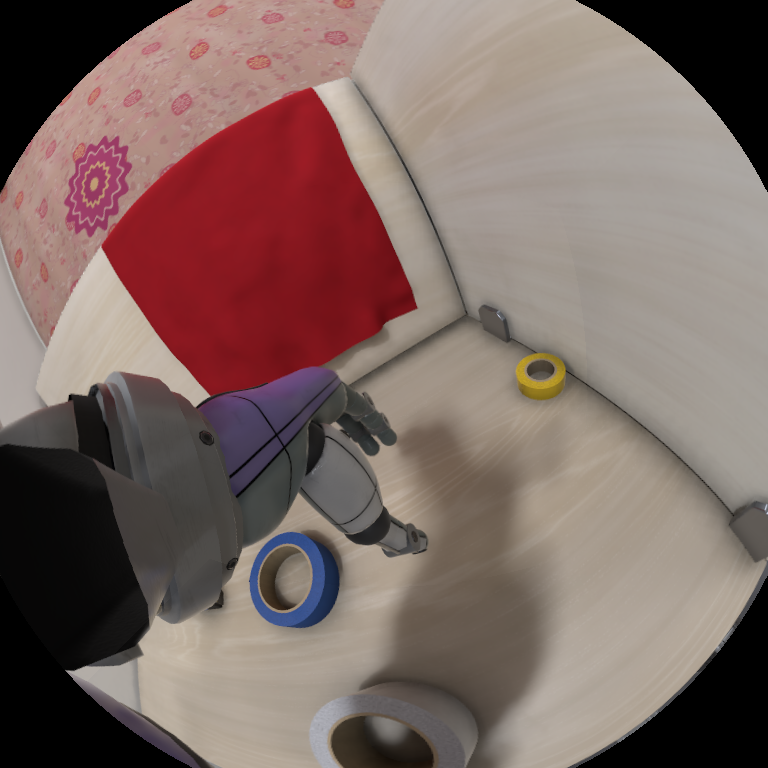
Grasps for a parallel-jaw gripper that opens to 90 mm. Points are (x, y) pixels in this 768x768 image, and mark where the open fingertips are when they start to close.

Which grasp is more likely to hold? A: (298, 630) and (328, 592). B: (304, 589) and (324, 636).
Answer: B

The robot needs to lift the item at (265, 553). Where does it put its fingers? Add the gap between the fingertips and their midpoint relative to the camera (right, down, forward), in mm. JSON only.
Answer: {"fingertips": [[282, 633], [290, 601]], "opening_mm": 41, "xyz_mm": [-103, 246, 179]}

